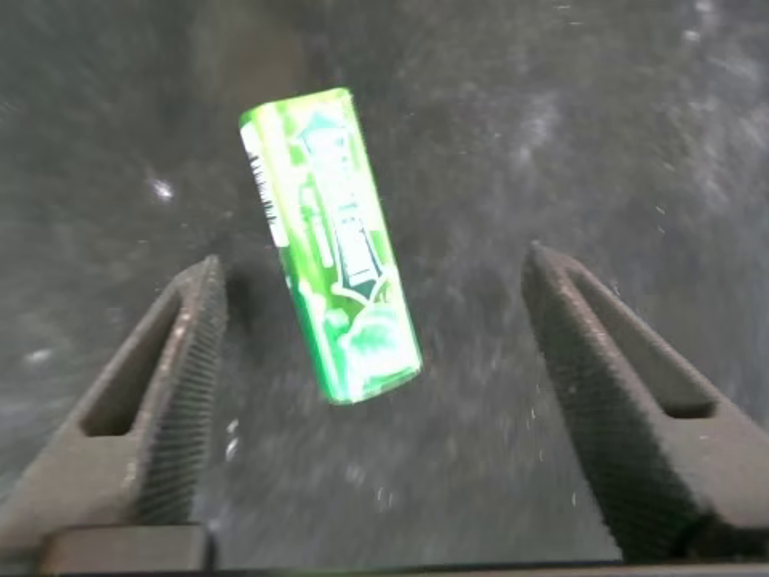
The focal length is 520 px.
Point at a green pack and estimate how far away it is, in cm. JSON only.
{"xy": [327, 241], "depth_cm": 13.7}
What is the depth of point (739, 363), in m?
0.232
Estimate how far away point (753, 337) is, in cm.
23.4
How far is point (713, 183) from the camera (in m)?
0.216
